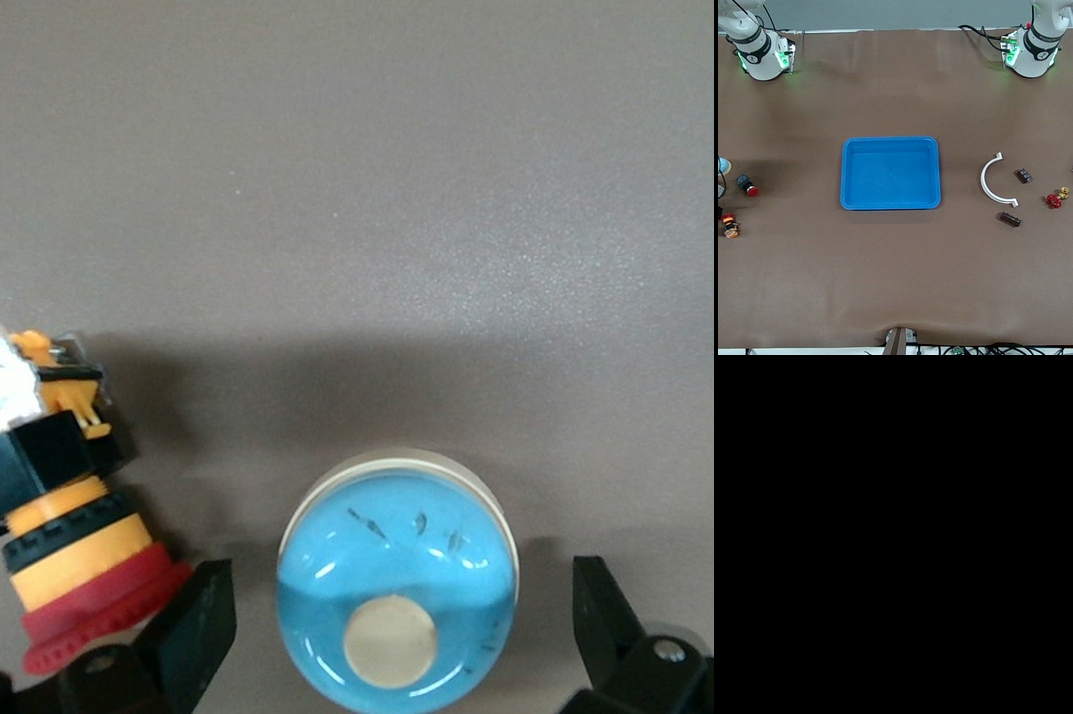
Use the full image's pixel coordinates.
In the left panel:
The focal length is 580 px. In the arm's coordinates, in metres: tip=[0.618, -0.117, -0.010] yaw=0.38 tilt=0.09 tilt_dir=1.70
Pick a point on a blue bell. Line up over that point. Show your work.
Blue bell: at (399, 580)
Going straight down, the gripper lands at: (402, 569)
Offset right in the picture ≈ 0.001 m
Offset up in the picture ≈ 0.014 m
Picture right, in the arm's axes = (cos(yaw), sin(yaw)) = (cos(0.38), sin(0.38)) = (0.929, 0.371)
Picture up, in the arm's axes = (-sin(yaw), cos(yaw)) = (-0.371, 0.929)
Move = offset right * picture right + offset up * picture up = 0.001 * (0.929, 0.371) + 0.014 * (-0.371, 0.929) = (-0.004, 0.013) m
New position = tip + move = (0.618, -0.117) + (-0.004, 0.013) = (0.614, -0.104) m
Distance to move = sqrt((-0.004)^2 + 0.013^2) = 0.014 m
Already lined up (within 0.02 m)? 0.014 < 0.02, so yes
